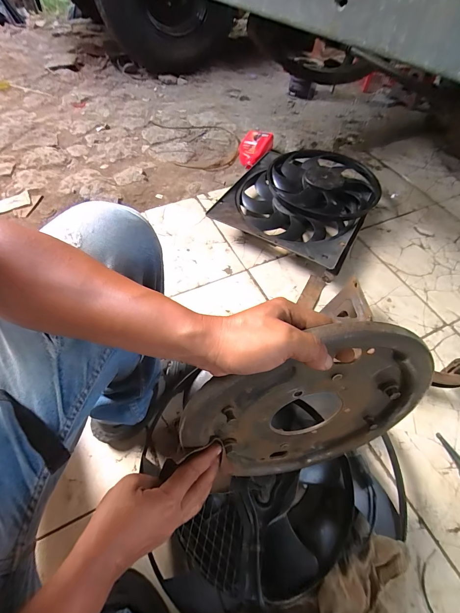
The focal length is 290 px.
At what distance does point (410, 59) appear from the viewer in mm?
482

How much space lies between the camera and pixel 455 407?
2.084ft

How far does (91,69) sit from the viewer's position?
1.570 m

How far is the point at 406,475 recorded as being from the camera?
0.570 metres

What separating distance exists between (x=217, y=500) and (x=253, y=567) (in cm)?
9.2

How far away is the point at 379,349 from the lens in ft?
0.988

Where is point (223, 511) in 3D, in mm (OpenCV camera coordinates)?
(-9, 307, 440)

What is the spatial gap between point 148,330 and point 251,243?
2.393 feet

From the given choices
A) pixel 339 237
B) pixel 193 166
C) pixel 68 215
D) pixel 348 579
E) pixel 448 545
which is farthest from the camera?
pixel 193 166

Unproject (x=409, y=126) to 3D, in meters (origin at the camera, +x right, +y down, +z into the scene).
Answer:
(0.703, -0.705, 1.154)

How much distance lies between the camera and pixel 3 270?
234mm

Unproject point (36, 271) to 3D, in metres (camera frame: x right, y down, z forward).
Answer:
(-0.156, -0.028, 0.237)

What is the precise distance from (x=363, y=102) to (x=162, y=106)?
0.934 meters

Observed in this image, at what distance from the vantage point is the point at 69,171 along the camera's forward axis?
107.8 cm

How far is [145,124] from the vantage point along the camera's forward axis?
4.258 ft

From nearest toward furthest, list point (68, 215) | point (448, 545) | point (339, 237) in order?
point (68, 215) → point (448, 545) → point (339, 237)

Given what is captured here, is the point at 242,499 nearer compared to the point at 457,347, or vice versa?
the point at 242,499

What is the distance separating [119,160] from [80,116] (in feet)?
1.196

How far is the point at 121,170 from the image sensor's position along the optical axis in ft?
3.672

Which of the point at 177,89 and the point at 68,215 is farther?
the point at 177,89

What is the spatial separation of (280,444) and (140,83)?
5.954 feet

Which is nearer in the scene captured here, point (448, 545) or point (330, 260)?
point (448, 545)

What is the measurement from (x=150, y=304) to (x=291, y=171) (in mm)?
905
